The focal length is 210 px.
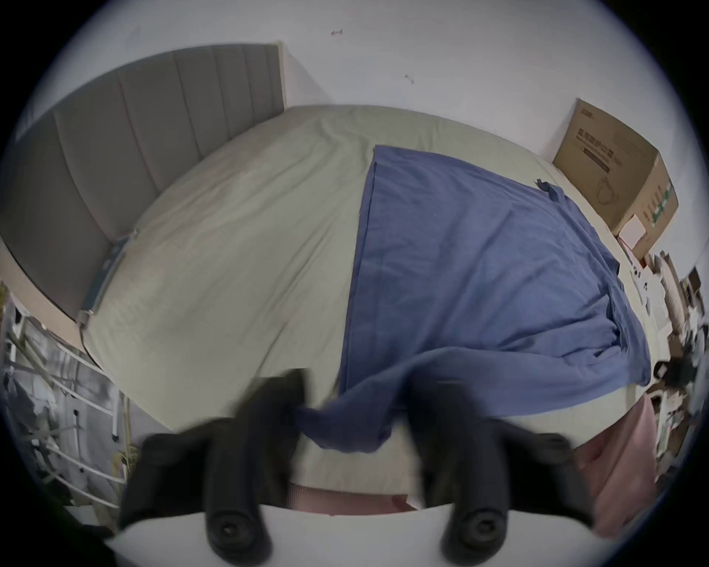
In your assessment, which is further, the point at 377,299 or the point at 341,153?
the point at 341,153

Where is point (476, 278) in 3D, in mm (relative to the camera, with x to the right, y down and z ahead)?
(127, -6, 196)

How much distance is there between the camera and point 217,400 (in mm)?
118

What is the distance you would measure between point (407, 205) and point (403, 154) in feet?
0.609

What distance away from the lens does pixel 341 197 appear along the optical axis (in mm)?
261

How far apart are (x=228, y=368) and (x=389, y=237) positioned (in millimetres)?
197

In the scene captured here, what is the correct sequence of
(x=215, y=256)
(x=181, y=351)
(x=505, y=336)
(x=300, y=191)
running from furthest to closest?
1. (x=300, y=191)
2. (x=215, y=256)
3. (x=505, y=336)
4. (x=181, y=351)

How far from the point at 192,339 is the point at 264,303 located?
7.6cm

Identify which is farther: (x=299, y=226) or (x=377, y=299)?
(x=299, y=226)

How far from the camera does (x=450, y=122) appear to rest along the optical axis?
67.1 cm

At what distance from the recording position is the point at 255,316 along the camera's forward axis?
0.162 metres

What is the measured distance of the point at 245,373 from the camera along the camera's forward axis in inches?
5.24

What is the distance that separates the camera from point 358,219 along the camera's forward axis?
236 mm

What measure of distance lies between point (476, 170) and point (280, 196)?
15.55 inches

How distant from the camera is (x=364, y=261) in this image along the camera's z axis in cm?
20.1

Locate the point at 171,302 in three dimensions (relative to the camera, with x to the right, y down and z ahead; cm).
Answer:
(-18.8, 1.8, 16.2)

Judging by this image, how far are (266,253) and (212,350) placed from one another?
109 mm

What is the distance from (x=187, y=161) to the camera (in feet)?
1.143

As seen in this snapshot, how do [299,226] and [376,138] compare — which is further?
[376,138]

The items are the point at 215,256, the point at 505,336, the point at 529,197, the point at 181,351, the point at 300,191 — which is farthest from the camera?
the point at 529,197

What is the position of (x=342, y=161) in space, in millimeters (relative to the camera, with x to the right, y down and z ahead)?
(-22, -216, 329)

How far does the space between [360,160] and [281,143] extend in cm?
21.2

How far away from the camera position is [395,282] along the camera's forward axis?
0.613 ft
